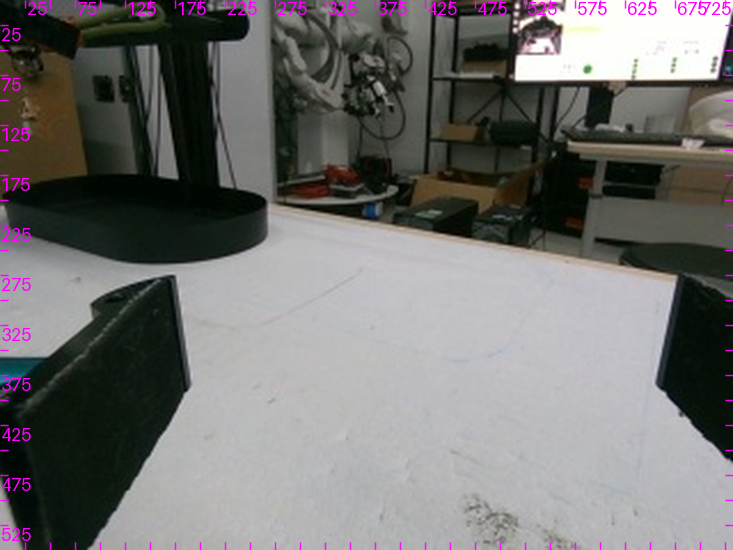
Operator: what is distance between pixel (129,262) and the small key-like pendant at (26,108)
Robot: 14.5 cm
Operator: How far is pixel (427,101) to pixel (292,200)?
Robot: 111.8 cm
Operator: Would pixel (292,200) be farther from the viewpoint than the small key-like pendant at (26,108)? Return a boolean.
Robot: true
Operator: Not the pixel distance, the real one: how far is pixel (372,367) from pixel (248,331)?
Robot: 8.2 cm
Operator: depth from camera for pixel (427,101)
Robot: 332.7 cm
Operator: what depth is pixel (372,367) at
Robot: 25.6 cm
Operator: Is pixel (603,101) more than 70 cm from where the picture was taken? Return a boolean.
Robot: true
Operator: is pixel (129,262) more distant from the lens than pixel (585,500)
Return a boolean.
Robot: true
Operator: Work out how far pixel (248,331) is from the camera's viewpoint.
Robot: 29.3 cm
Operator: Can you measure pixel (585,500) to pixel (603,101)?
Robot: 176.0 cm
